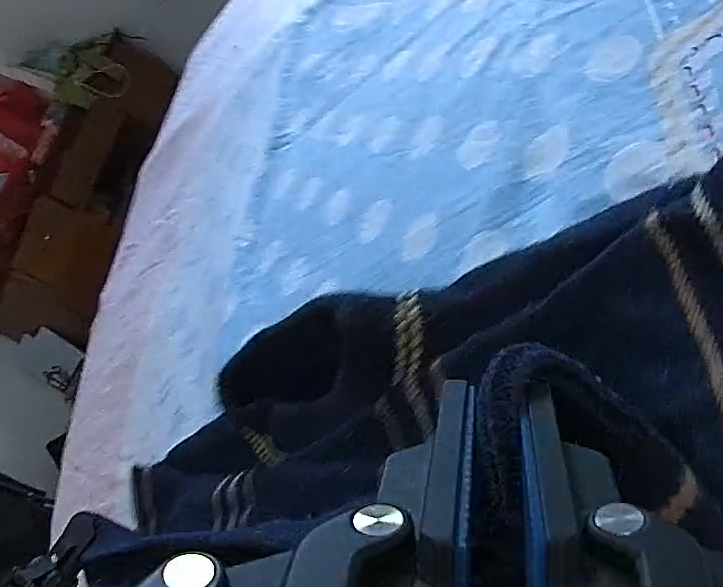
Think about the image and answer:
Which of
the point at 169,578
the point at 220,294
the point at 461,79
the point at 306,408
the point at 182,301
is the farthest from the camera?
the point at 182,301

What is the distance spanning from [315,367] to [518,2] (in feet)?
0.850

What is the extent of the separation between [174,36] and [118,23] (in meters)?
0.256

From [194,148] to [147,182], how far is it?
0.243m

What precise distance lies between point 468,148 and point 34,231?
180.9cm

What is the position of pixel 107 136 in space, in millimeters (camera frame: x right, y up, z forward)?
(-952, 541, 2068)

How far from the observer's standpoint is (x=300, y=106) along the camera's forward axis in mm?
572

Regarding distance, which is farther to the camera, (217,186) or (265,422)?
(217,186)

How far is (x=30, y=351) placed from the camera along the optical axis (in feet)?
6.643

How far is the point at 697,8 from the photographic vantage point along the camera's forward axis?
23.5 cm

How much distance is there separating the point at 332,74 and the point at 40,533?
77.77 inches

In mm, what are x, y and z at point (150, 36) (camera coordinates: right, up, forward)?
(-887, 987, 2211)

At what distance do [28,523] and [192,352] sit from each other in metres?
1.783

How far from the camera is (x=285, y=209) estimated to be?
504 mm

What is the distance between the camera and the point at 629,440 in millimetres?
146

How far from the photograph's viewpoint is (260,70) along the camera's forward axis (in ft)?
2.417

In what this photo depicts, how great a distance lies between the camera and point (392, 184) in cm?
38.7

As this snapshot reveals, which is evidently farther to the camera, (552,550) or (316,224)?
(316,224)

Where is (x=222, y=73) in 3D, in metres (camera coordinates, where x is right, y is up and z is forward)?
(-0.234, 0.343, 0.925)

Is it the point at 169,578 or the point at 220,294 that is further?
the point at 220,294

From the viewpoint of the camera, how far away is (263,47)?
0.787m

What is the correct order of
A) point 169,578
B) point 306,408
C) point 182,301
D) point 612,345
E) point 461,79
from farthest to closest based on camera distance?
point 182,301 > point 461,79 > point 306,408 > point 612,345 > point 169,578

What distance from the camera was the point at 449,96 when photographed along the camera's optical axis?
377mm
